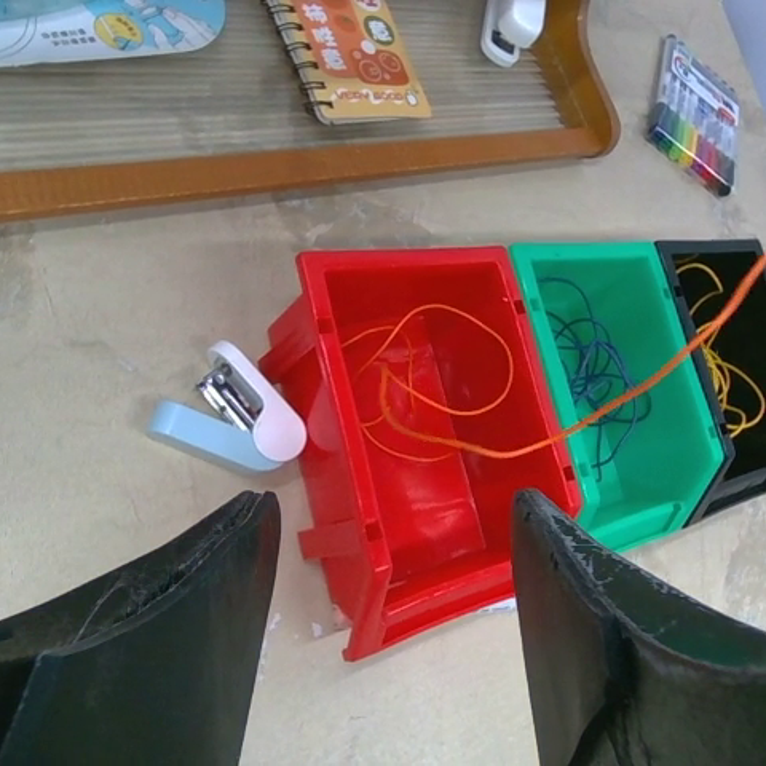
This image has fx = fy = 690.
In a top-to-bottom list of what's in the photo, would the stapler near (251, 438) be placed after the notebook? yes
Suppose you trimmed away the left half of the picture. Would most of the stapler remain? no
